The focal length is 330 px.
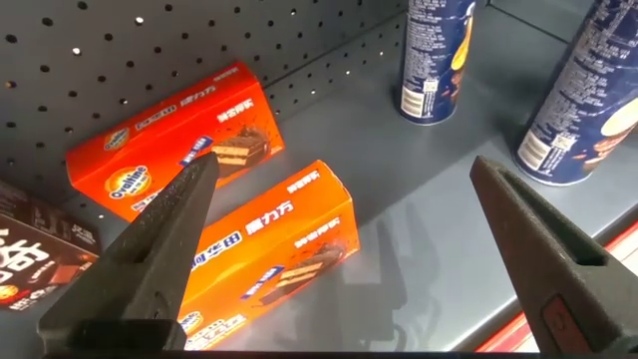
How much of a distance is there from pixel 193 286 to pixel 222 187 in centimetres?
17.5

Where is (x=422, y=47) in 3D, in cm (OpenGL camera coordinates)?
(8.4, 11.1, -27.9)

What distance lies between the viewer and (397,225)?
12.07 inches

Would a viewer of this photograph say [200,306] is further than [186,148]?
No

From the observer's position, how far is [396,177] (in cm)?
33.5

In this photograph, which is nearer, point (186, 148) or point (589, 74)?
point (589, 74)

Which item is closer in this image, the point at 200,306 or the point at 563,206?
the point at 200,306

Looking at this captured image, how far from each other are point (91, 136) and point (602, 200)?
1.478 feet

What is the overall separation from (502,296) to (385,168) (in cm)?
15.3

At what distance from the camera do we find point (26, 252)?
27.2 cm

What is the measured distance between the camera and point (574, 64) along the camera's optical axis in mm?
226

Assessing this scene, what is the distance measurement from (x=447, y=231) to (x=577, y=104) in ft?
0.445

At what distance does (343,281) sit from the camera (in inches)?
11.27

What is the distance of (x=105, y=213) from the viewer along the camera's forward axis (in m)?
0.351

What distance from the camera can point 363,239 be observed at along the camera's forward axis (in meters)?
0.304

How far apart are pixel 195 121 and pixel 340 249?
0.537 ft

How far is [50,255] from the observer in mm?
289

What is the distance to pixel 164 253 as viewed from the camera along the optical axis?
0.076m

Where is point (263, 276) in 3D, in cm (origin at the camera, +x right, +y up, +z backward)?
(-3.9, -6.5, -22.4)

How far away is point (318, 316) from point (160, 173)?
189mm

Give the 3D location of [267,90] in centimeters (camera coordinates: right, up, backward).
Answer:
(-5.8, 9.7, -35.8)
